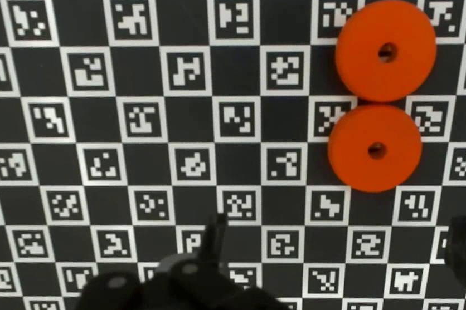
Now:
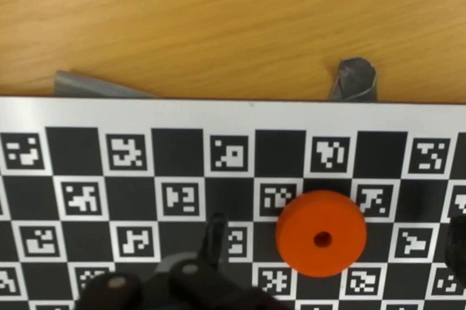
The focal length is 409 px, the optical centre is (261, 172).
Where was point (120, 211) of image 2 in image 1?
[171, 34]
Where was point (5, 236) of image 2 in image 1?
[54, 65]
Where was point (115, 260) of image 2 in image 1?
[165, 94]
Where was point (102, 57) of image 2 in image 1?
out of view
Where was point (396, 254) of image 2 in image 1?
[465, 84]
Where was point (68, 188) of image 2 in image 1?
[118, 7]
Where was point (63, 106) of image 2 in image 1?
out of view
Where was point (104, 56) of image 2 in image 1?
out of view
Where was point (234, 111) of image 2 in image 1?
out of view
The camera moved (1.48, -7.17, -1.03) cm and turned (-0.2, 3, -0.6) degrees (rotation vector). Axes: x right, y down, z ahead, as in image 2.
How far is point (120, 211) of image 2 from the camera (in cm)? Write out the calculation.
Same point in image 1: (171, 34)
Lens distortion: small
With the camera's turn undone = (171, 34) rotated by (0.2, -3, 0.6) degrees = (150, 30)
Disparity in y = 30 - 211 = -181 px
Pixels from centre = 30 - 172 = -142 px
Depth = (focal length * move down - pixels from centre * move ahead) / disparity = (409 * (-7.17) - (-142) * (-1.03)) / (-181) = (-2932.53 - 146.26) / (-181) = -3078.79 / (-181) = 17.0 cm
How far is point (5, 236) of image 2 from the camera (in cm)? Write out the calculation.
Same point in image 1: (54, 65)
Lens distortion: small
With the camera's turn undone = (54, 65) rotated by (0.2, -3, 0.6) degrees = (27, 58)
Disparity in y = 58 - 236 = -178 px
Pixels from centre = 58 - 172 = -114 px
Depth = (focal length * move down - pixels from centre * move ahead) / disparity = (409 * (-7.17) - (-114) * (-1.03)) / (-178) = (-2932.53 - 117.42) / (-178) = -3049.95 / (-178) = 17.1 cm
